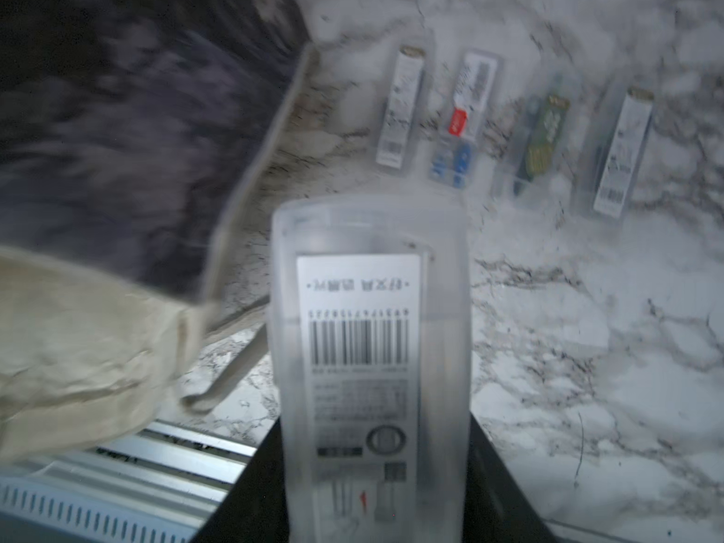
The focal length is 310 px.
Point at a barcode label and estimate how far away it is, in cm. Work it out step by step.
Position in the image: (367, 340)
Edge pixels: (308, 343), (407, 340)
Apparent size = sqrt((407 - 308)^2 + (343 - 340)^2) = 99 px
True size ≈ 2.1 cm
Distance from the camera = focal length * true size / apparent size = 310 * 2.1 / 99 = 6.6 cm
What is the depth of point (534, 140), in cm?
31.2
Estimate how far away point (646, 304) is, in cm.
29.8
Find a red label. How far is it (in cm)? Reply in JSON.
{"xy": [457, 123], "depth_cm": 30.8}
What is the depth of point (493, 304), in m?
0.309
